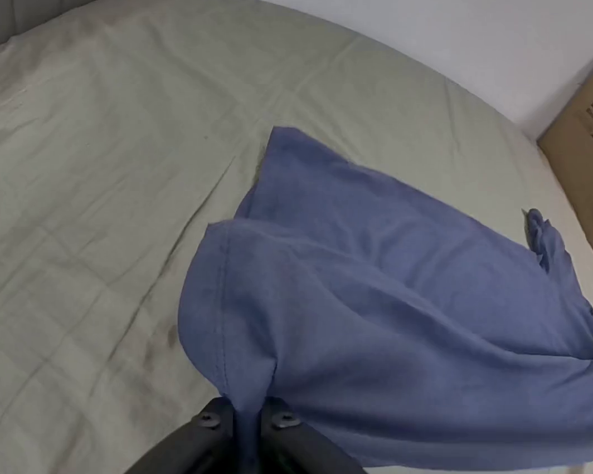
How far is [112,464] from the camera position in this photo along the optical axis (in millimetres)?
128

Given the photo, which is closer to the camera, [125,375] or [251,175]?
[125,375]

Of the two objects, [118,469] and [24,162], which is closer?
[118,469]

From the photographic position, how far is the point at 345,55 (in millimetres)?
612

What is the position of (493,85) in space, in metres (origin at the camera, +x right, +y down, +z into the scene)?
(0.664, -0.503, 0.855)

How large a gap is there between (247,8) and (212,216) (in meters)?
0.698

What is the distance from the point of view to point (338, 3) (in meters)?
0.766

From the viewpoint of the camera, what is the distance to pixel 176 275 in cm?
21.4

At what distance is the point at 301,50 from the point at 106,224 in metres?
0.508

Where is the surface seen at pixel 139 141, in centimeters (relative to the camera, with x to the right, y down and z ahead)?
(-15.2, -9.8, 27.7)

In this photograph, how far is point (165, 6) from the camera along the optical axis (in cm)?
55.4

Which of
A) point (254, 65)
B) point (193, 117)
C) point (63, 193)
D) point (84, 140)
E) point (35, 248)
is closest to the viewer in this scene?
point (35, 248)

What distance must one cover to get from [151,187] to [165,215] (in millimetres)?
34

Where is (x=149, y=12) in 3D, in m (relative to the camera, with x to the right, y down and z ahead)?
(-0.287, -0.488, 0.513)

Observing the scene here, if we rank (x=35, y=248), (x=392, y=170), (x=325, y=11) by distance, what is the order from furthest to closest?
1. (x=325, y=11)
2. (x=392, y=170)
3. (x=35, y=248)

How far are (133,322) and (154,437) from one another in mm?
77

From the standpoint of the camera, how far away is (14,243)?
7.00 inches

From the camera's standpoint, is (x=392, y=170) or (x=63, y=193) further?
(x=392, y=170)

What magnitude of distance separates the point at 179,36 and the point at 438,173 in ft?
1.555

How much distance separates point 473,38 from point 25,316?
3.805 feet

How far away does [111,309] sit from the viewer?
0.183 m

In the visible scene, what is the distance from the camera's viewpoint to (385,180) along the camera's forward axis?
12.95 inches

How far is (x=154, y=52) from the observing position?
0.396 meters
